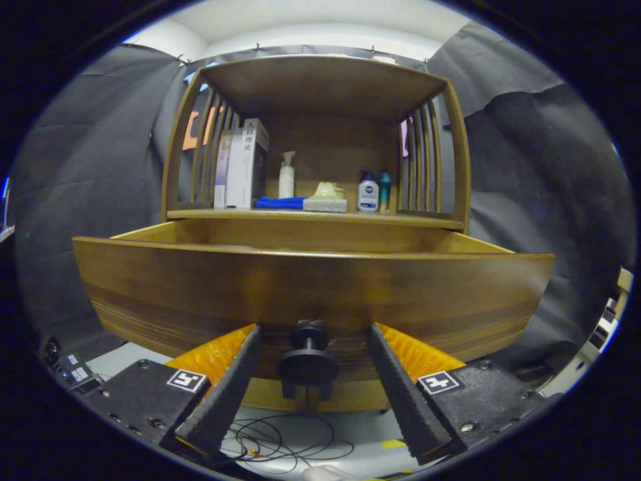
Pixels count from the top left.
Prompt: How far is the wooden drawer at (315,286) from me, looking through this camera? Report lengths in cm. Round it.
Response: 13

Prompt: how much behind the white spray bottle at (286,175) is the surface at (483,206)
Report lengths in cm. Round it.
Response: 13

Prompt: Tell me: the pale sponge at (326,203) or the countertop stand upright books at (242,164), which is nearer the camera?
Response: pale sponge

Prompt: Between the white spray bottle at (286,175) and the wooden drawer at (315,286), how far is it? Report lengths in cm. Round it.
Response: 51

Prompt: Report the depth value at the teal bottle at (385,190). Report lengths in cm. Round it.
Response: 61

